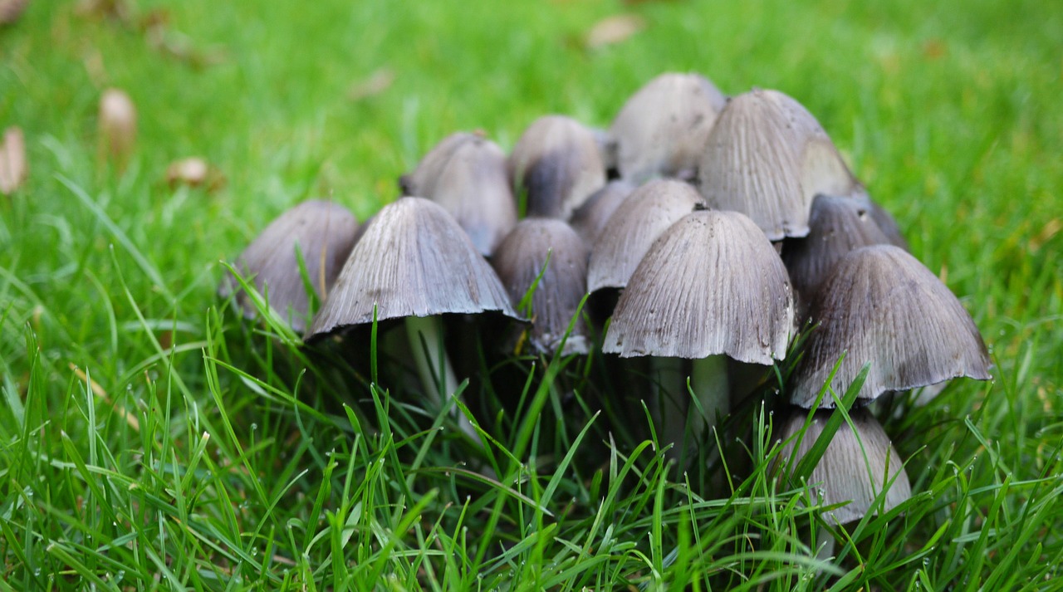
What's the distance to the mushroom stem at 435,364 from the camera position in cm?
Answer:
28.1 centimetres.
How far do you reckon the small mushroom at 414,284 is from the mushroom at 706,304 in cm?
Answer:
7.0 centimetres.
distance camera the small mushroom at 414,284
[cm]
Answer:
24.3 centimetres.
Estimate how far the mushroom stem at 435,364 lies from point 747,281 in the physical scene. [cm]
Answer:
9.3 centimetres.
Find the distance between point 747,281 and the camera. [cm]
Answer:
23.4 centimetres.
